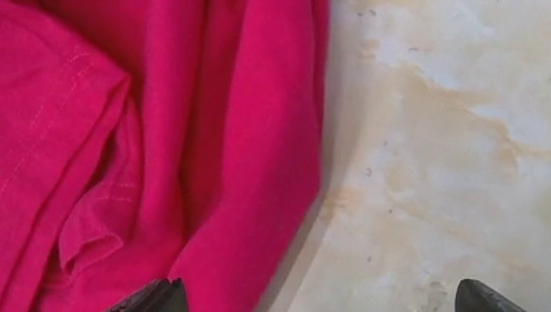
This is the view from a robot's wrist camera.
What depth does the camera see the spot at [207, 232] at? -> 20.0 centimeters, roughly.
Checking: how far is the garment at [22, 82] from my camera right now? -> I'd say 23.7 centimeters.
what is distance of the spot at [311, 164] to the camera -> Estimated at 20.6 centimeters.
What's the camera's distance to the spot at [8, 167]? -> The depth is 23.4 centimeters.
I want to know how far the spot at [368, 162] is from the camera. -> About 21.1 centimeters.
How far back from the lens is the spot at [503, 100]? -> Somewhere near 19.8 centimeters.
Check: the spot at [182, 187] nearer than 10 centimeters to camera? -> no
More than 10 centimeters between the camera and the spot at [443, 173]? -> yes
